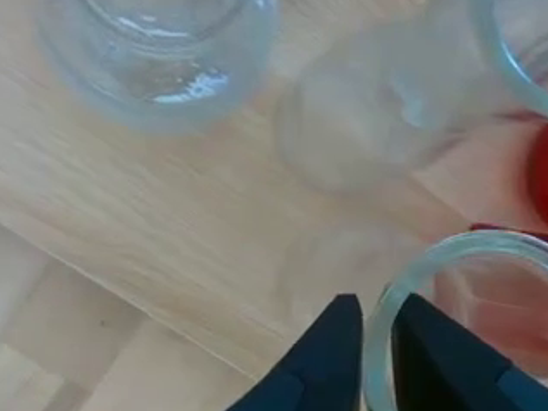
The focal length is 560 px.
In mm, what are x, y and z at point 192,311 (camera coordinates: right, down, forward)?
(-32, 42, 226)

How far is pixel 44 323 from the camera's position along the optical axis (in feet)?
0.83

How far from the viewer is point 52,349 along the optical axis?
0.26 metres

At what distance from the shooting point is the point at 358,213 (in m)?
0.24

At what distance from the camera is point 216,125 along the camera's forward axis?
0.751 ft

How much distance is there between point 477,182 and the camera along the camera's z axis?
255mm

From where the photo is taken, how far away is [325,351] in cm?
7.7

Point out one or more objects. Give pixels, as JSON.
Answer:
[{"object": "clear vase", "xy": [521, 316]}]

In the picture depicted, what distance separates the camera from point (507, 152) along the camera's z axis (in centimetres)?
25.8

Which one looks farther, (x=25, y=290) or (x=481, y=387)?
(x=25, y=290)

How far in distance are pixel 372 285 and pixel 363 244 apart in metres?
0.02

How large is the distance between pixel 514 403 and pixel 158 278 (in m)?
0.18

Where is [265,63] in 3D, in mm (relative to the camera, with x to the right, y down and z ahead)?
(-3, -59, 234)

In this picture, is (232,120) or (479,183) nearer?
(232,120)

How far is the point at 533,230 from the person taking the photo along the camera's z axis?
261 mm

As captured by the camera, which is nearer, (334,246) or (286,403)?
(286,403)

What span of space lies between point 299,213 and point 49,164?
98 mm

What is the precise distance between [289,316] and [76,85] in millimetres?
123
